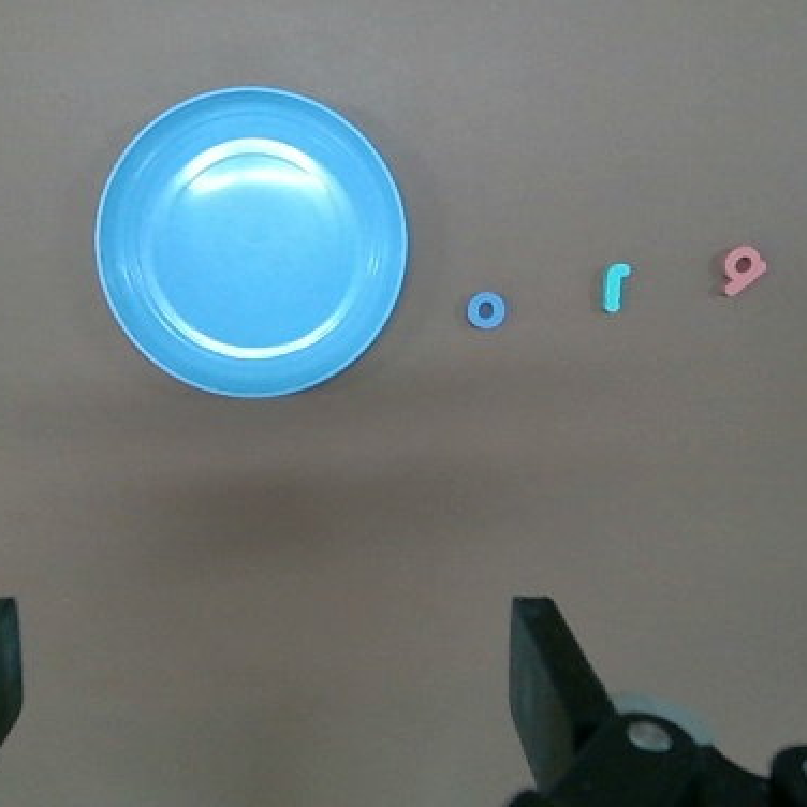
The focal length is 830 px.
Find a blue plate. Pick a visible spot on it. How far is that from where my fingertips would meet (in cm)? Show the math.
Where the fingertips would meet: pixel (267, 616), depth ≈ 16.4 cm
Blue plate: pixel (254, 232), depth ≈ 54.6 cm
Ahead = object depth − fingertip depth = 54.6 − 16.4 = 38.2 cm
Right of the fingertips ≈ -3.3 cm
Down from the fingertips ≈ -10.7 cm
Total distance = √(ahead² + right² + down²) = √(38.2² + (-3.3)² + (-10.7)²) = 39.8 cm
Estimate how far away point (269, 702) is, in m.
0.586
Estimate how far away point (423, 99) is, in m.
0.542
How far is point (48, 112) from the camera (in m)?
0.540
